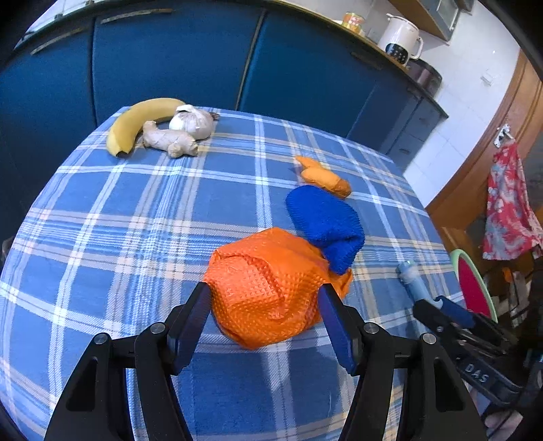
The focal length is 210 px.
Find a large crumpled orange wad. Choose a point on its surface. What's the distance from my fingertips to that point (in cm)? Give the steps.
Where the fingertips would meet: at (266, 286), depth ≈ 13.1 cm
Large crumpled orange wad: at (265, 292), depth ≈ 10.7 cm
Ahead = object depth − fingertip depth = 10.7 − 13.1 = -2.4 cm
Right of the fingertips ≈ -0.1 cm
Down from the fingertips ≈ -0.3 cm
Straight-line distance = √(ahead² + right² + down²) = √((-2.4)² + (-0.1)² + (-0.3)²) = 2.4 cm
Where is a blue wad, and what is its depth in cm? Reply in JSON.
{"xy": [322, 224], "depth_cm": 15.2}
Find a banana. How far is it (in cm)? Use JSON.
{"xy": [136, 119], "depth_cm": 18.9}
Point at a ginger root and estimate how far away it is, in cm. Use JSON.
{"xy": [170, 137], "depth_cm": 18.9}
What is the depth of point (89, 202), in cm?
13.9
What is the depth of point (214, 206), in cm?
17.4
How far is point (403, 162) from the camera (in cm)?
109.2
